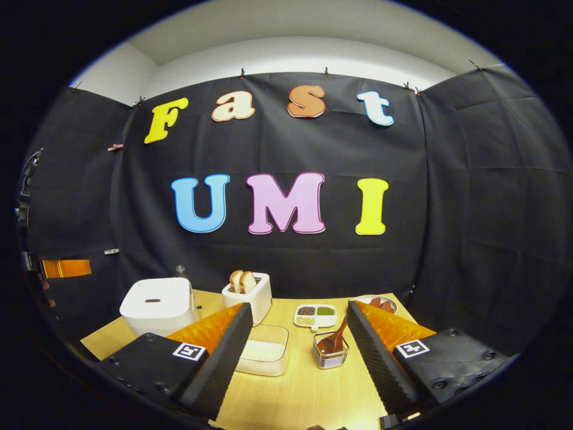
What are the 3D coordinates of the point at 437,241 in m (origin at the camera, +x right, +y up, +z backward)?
(0.788, -0.154, -0.757)

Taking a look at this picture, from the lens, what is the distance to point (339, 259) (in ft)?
2.825

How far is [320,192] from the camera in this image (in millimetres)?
854

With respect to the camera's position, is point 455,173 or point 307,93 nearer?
point 455,173

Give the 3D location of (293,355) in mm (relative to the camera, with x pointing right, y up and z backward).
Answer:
(11, -452, -404)

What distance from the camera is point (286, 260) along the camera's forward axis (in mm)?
871

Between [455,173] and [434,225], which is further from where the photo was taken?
[434,225]

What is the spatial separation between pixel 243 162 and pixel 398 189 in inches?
30.94

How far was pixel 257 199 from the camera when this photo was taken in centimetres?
86.1

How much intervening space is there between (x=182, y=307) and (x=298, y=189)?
697 millimetres

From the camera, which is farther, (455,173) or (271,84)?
(271,84)

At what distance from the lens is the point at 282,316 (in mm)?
631

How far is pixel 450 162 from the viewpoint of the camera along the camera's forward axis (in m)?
0.682

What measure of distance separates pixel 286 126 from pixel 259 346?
1027 mm

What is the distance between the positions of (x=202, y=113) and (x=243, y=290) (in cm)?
95.5

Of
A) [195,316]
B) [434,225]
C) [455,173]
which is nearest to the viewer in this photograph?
[195,316]

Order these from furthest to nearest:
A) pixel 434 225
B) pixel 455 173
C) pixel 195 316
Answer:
pixel 434 225
pixel 455 173
pixel 195 316

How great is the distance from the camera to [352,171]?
2.790ft

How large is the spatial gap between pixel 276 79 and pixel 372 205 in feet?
3.071

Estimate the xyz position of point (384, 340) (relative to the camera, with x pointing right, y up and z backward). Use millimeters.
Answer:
(51, -77, -71)

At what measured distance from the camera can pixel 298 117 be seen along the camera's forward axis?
850 mm

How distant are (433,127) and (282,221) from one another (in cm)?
110.6

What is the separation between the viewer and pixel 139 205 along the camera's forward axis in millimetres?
816
